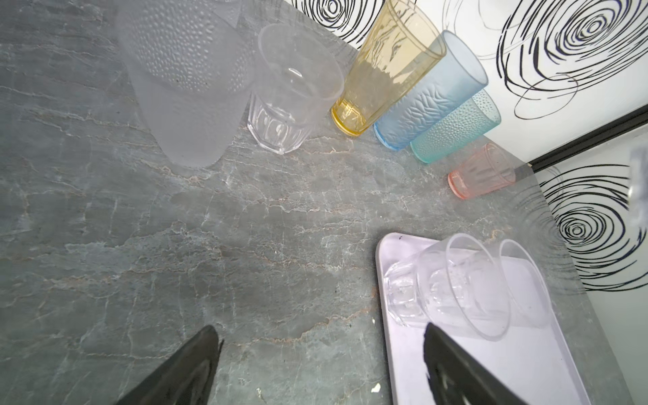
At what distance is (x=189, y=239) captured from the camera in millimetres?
189

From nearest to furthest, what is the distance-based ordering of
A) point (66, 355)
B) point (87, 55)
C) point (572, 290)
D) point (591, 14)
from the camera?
point (66, 355), point (87, 55), point (591, 14), point (572, 290)

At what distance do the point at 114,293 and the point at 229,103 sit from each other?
14.4cm

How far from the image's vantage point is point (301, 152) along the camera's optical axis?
0.284 metres

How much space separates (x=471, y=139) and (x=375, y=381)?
0.334 meters

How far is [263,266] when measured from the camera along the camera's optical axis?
0.683ft

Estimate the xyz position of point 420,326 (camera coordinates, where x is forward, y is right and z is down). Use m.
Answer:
(0.223, 0.096, 0.111)

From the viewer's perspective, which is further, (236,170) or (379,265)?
(379,265)

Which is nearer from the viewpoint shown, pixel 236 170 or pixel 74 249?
pixel 74 249

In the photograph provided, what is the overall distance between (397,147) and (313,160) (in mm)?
164

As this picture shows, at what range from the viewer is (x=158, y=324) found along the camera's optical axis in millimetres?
160

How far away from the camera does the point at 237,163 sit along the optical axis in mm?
237

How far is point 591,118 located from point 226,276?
3.032 feet

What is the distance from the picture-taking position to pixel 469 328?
0.574 feet

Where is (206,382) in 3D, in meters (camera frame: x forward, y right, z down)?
(0.084, -0.043, 0.061)

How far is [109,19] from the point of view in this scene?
0.231 m

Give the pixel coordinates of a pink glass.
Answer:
[482, 171]

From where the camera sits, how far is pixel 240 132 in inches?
9.99
